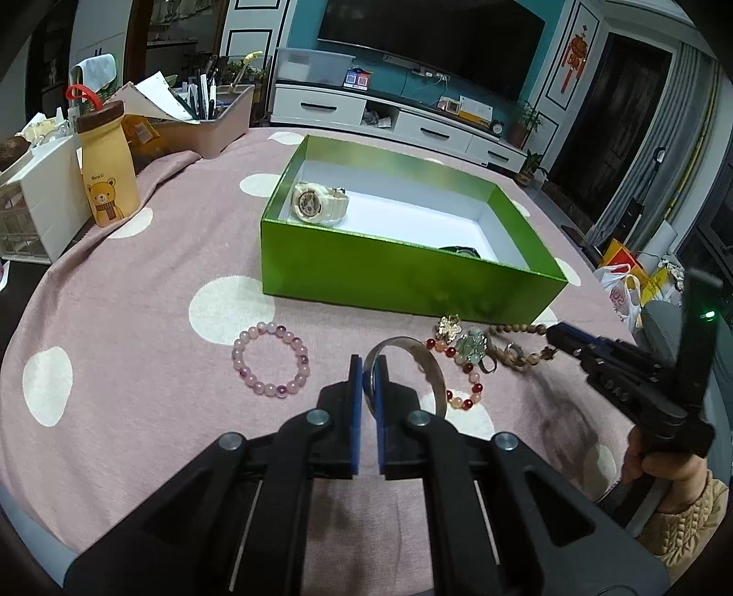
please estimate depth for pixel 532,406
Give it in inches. The depth is 8.1 in.
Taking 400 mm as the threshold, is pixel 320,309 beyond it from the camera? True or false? False.
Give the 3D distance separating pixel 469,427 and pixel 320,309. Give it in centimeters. About 15.0 cm.
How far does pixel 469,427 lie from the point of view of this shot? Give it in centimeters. 18.4 cm.
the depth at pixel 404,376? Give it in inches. It's about 8.0 in away.
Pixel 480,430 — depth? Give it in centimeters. Close to 18.3 cm.
